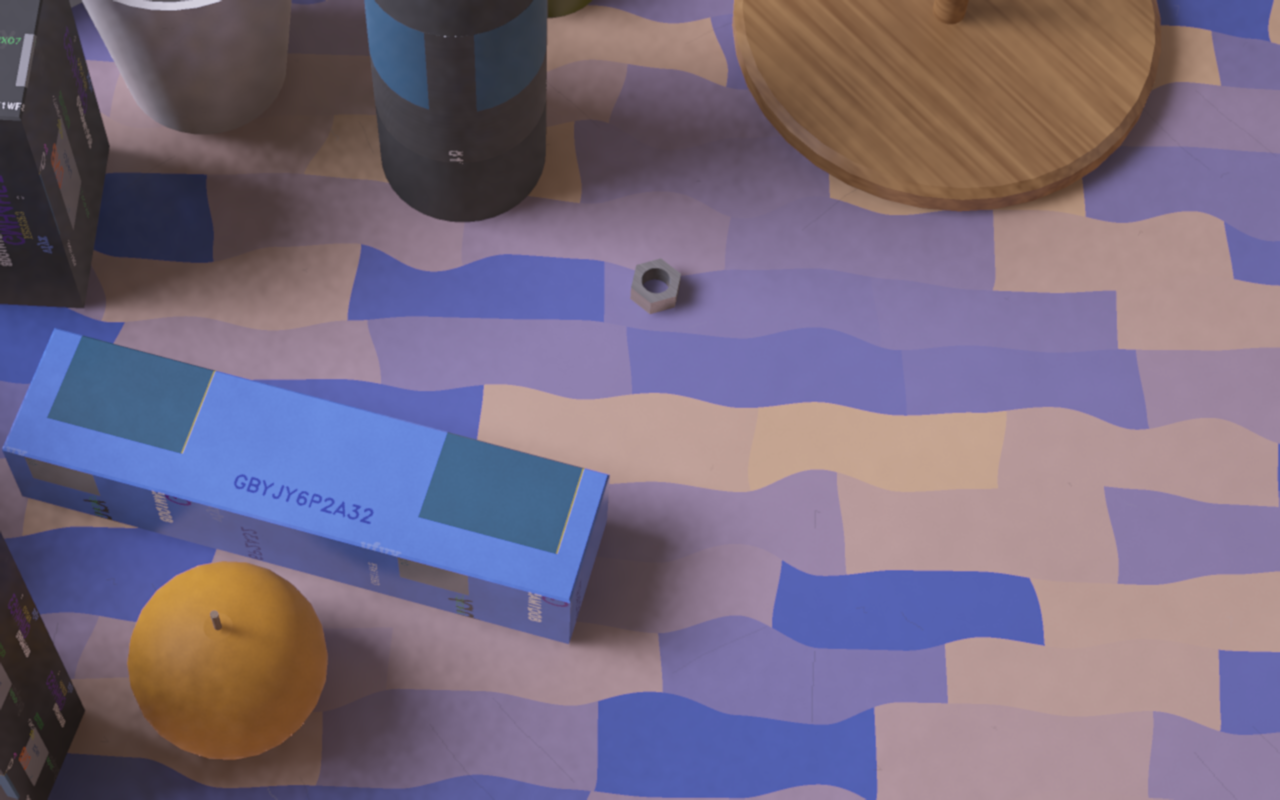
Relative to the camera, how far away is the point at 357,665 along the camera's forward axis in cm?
81.7

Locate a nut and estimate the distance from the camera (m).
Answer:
[655, 273], 0.882 m

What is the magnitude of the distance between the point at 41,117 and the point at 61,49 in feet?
0.112

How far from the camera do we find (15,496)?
2.753ft

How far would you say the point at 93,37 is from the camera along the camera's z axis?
3.029 feet

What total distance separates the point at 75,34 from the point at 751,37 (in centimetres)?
24.4

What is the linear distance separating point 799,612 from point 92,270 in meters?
0.276

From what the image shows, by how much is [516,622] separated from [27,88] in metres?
0.230

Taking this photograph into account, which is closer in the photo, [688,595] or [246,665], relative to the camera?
[246,665]

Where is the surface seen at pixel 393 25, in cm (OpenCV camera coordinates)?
(-7.9, -11.9, 79.7)

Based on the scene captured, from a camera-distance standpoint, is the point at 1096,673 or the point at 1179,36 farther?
the point at 1179,36

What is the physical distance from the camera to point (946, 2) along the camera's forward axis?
2.993 feet

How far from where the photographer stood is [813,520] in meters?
0.846

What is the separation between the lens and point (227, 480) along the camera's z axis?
0.804 m

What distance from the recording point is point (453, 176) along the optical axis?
0.866 metres

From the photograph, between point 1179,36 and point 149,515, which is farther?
point 1179,36

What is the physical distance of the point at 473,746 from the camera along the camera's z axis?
31.73 inches

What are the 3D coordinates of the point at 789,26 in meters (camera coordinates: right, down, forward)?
(0.055, -0.137, 0.920)
